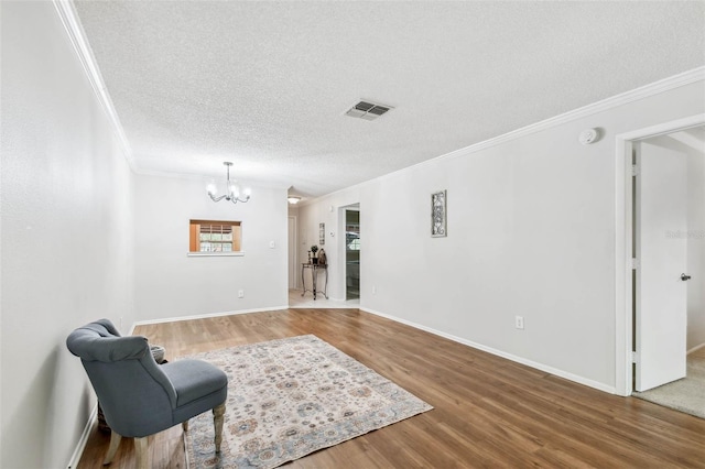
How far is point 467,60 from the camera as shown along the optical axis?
2072 millimetres

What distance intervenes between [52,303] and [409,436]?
2.13 meters

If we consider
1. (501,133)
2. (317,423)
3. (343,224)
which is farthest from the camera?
(343,224)

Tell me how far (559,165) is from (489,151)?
82cm

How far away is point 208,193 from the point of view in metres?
5.07

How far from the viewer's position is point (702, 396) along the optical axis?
252cm

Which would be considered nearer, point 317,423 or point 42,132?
point 42,132

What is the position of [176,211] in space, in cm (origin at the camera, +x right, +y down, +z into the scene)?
(-292, -37, 528)

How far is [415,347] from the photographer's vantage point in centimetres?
384

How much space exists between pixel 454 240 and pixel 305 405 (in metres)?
2.69

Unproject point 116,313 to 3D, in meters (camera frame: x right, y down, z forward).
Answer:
(-2.44, 0.81, 3.29)

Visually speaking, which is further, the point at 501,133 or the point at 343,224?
the point at 343,224

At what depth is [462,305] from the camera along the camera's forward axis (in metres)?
4.00

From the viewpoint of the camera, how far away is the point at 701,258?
12.0ft

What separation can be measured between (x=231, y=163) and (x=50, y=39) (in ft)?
10.3

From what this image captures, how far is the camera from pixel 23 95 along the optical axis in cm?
121

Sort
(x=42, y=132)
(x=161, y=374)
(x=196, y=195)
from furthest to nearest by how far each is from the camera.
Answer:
(x=196, y=195) > (x=161, y=374) > (x=42, y=132)

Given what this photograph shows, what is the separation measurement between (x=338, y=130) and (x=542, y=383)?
306 centimetres

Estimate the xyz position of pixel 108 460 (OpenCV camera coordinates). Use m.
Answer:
(-1.41, 1.31, 1.84)

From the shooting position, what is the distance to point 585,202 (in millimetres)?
2824

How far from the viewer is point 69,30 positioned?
5.52 feet

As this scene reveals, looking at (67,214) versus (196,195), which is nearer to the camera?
(67,214)

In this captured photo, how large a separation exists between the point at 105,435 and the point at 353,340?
2.59 metres
